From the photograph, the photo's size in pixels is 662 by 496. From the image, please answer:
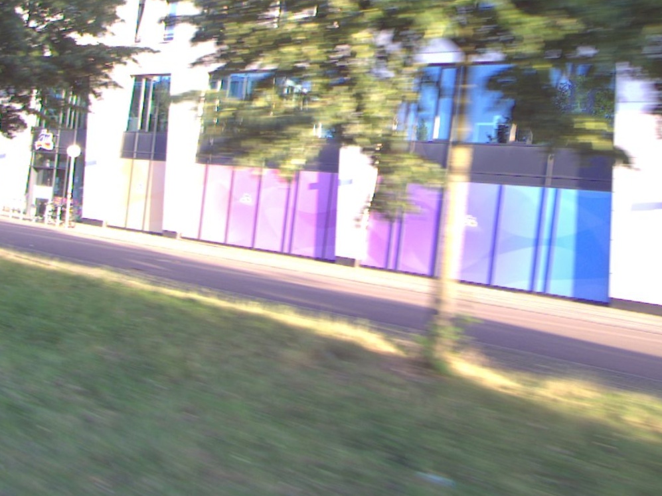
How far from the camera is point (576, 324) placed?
44.9 feet

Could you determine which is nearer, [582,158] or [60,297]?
[582,158]

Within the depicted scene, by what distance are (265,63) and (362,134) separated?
46.1 inches

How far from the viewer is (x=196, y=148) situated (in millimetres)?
5362

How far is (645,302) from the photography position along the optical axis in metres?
17.0

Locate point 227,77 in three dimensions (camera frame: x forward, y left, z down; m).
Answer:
(7.84, 1.18, -1.90)

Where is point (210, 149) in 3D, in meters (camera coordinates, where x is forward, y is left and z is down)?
(6.36, 1.12, -0.90)

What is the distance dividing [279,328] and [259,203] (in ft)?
60.7

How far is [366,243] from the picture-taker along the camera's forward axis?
23.0m

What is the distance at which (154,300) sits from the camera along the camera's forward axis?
9558 mm

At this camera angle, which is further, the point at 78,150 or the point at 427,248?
the point at 78,150

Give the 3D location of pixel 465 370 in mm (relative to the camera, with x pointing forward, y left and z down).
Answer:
(6238, -1306, 1143)

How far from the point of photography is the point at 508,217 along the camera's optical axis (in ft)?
64.9

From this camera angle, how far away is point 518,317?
13914 millimetres

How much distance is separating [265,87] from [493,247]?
1410 centimetres

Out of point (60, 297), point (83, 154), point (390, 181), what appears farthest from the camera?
point (83, 154)

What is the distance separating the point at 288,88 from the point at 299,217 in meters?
17.4

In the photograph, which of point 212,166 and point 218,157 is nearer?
point 218,157

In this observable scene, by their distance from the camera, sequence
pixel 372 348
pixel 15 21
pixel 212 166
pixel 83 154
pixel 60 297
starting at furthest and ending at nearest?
pixel 83 154, pixel 15 21, pixel 60 297, pixel 372 348, pixel 212 166

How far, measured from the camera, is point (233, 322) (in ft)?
27.5

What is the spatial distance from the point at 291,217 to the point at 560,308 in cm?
1184

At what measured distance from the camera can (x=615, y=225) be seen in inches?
692

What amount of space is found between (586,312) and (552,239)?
3.44m
